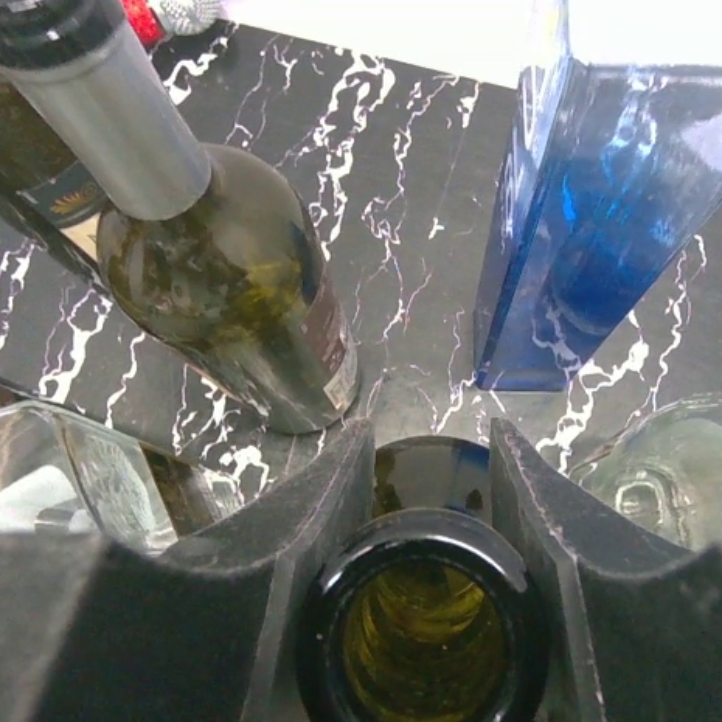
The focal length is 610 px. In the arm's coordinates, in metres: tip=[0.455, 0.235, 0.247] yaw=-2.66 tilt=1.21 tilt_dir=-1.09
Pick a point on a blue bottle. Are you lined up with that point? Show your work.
Blue bottle: pixel (660, 84)
Where the gripper would land if lowered straight down: (432, 446)
Offset right in the image ≈ 0.051 m
Offset up in the image ≈ 0.072 m
Image right, in the arm's axes = (cos(yaw), sin(yaw)) = (cos(-2.66), sin(-2.66)) = (-0.886, -0.463)
Image up, in the arm's axes = (-sin(yaw), cos(yaw)) = (0.463, -0.886)
Move = offset right × image right + offset up × image up = 0.051 × (-0.886, -0.463) + 0.072 × (0.463, -0.886) = (-0.012, -0.087) m
Goal = tip + move = (0.455, 0.235) + (-0.012, -0.087) = (0.443, 0.148) m
Distance to move = √((-0.012)² + (-0.087)²) = 0.088 m
Lined up (within 0.02 m)? 0.088 ≥ 0.02, so no
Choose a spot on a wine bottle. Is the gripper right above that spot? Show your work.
Wine bottle: pixel (457, 635)
Where the gripper would land if lowered straight down: (432, 446)
Offset right in the image ≈ 0.005 m
Offset up in the image ≈ -0.042 m
Image right, in the arm's axes = (cos(yaw), sin(yaw)) = (cos(-2.66), sin(-2.66)) = (-0.886, -0.463)
Image up, in the arm's axes = (-sin(yaw), cos(yaw)) = (0.463, -0.886)
Move = offset right × image right + offset up × image up = 0.005 × (-0.886, -0.463) + (-0.042) × (0.463, -0.886) = (-0.024, 0.035) m
Goal = tip + move = (0.455, 0.235) + (-0.024, 0.035) = (0.431, 0.270) m
Distance to move = √((-0.024)² + 0.035²) = 0.042 m
Lined up (within 0.02 m)? 0.042 ≥ 0.02, so no
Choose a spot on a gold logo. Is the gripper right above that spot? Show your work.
Gold logo: pixel (70, 202)
Where the gripper would land if lowered straight down: (432, 446)
Offset right in the image ≈ -0.166 m
Offset up in the image ≈ 0.126 m
Image right, in the arm's axes = (cos(yaw), sin(yaw)) = (cos(-2.66), sin(-2.66)) = (-0.886, -0.463)
Image up, in the arm's axes = (-sin(yaw), cos(yaw)) = (0.463, -0.886)
Move = offset right × image right + offset up × image up = -0.166 × (-0.886, -0.463) + 0.126 × (0.463, -0.886) = (0.205, -0.035) m
Goal = tip + move = (0.455, 0.235) + (0.205, -0.035) = (0.660, 0.200) m
Distance to move = √(0.205² + (-0.035)²) = 0.208 m
Lined up (within 0.02 m)? 0.208 ≥ 0.02, so no
